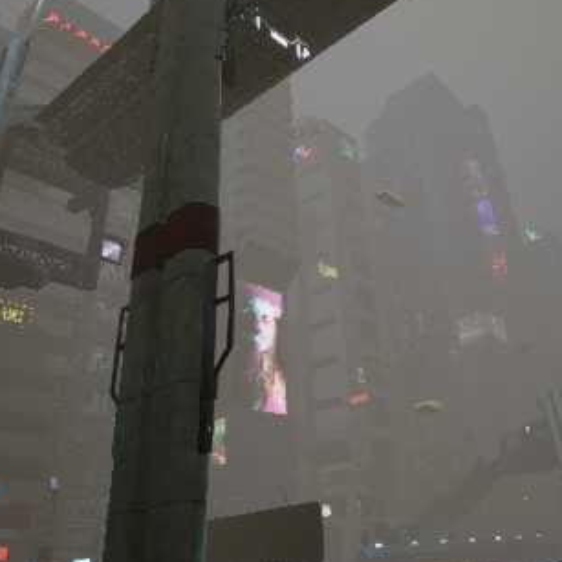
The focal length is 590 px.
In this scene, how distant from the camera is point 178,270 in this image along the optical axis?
38.6ft

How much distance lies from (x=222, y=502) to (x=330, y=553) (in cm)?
3071

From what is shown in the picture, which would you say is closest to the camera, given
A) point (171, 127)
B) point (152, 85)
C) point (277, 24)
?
point (171, 127)

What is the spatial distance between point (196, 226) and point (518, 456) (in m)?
65.8

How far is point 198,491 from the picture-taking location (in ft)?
33.7

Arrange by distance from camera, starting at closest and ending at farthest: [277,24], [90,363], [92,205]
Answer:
1. [277,24]
2. [92,205]
3. [90,363]

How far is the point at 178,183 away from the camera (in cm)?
1276

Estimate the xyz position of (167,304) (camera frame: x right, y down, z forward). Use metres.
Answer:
(-2.12, 0.31, 11.70)

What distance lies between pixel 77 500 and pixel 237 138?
44.9m

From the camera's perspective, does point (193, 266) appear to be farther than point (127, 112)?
No

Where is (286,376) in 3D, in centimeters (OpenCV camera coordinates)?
(95, 1010, 7094)

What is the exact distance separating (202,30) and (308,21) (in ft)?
22.8

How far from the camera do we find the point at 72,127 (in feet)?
82.2

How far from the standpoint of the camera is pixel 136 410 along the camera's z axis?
11430 mm

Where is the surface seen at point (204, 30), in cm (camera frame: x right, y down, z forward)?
(-196, -646, 1423)

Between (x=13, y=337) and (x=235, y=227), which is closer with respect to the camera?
(x=13, y=337)

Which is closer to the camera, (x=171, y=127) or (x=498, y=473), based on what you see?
(x=171, y=127)

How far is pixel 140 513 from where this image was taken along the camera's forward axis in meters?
10.9

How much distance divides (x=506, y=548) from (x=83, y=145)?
69620mm

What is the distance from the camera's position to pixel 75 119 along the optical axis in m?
24.5

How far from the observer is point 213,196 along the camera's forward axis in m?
12.5

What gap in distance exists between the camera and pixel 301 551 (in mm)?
24752

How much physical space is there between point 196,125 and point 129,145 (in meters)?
12.3
